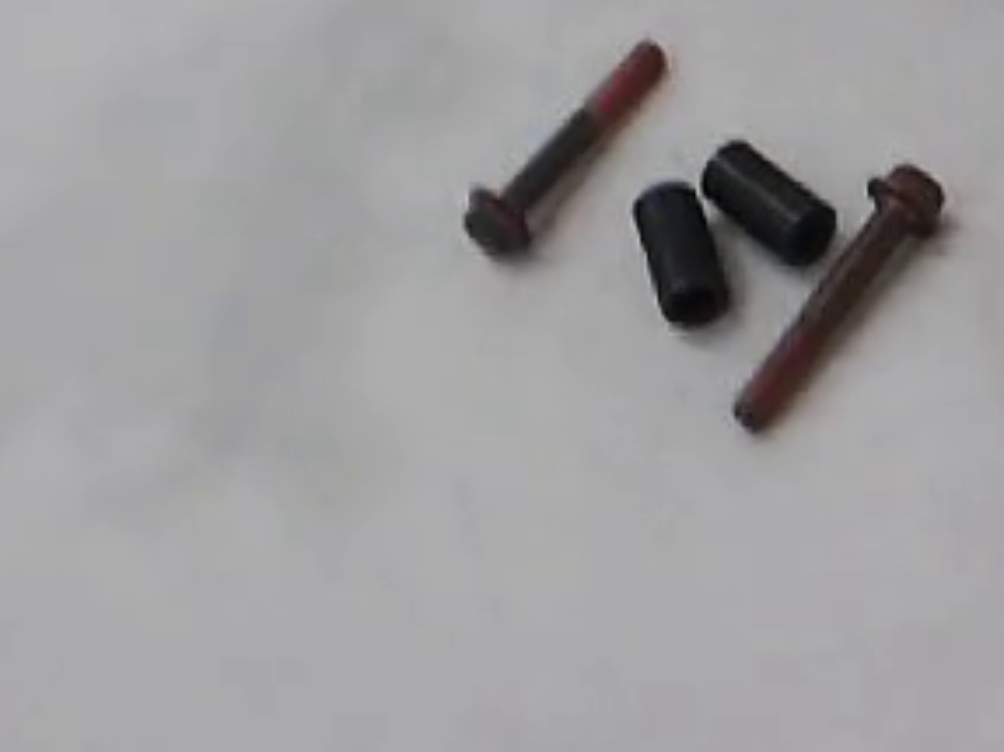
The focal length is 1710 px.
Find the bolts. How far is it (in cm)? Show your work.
Pixel: (564, 152)
Edge pixels: (478, 243), (666, 55)
Apparent span = sqrt((666 - 478)**2 + (243 - 55)**2) = 266 px
True span ~ 7.6 cm
Depth = focal length * true span / apparent span = 1710 * 7.6 / 266 = 48.9 cm
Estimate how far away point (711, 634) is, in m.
0.393
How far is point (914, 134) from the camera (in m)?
0.442
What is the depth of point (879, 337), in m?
0.417
